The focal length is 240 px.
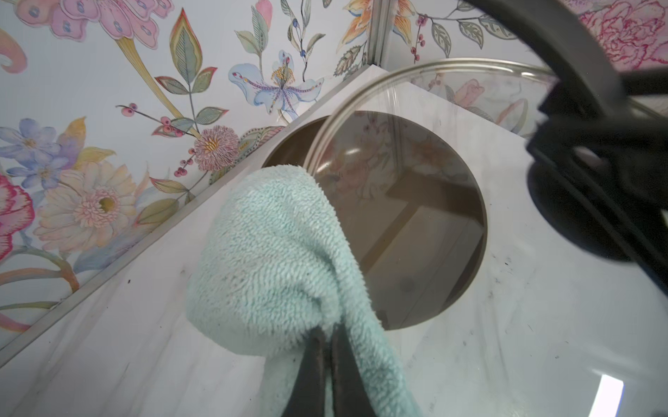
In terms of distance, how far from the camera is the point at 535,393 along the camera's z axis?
0.961ft

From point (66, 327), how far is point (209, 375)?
0.218m

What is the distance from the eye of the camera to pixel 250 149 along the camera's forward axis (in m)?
0.496

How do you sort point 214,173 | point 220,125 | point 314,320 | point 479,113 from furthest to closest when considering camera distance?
point 479,113
point 214,173
point 220,125
point 314,320

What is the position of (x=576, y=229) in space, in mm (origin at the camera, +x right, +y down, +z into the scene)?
(112, 9, 112)

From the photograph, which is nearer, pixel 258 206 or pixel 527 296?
pixel 258 206

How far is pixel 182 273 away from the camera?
0.359 metres

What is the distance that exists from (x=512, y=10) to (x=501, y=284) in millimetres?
364

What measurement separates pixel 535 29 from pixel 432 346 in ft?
1.078

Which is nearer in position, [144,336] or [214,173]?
[144,336]

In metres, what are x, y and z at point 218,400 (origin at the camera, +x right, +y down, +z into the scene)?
(-0.139, 0.217, 0.288)

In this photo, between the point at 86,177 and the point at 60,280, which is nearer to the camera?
the point at 86,177

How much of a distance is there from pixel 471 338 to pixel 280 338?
32.3cm

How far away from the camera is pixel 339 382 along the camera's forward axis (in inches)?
2.63

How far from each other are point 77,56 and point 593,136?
1.386 ft

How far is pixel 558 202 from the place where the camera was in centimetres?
11.3

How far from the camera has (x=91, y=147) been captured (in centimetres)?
29.5

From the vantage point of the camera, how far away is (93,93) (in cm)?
27.0

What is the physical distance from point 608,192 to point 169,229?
494 mm

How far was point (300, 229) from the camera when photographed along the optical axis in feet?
0.360

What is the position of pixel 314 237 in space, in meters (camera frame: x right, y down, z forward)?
(-0.009, 0.012, 0.107)

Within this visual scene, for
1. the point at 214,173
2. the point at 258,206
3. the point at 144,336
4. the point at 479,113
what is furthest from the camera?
the point at 479,113

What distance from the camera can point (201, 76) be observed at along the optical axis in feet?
1.159
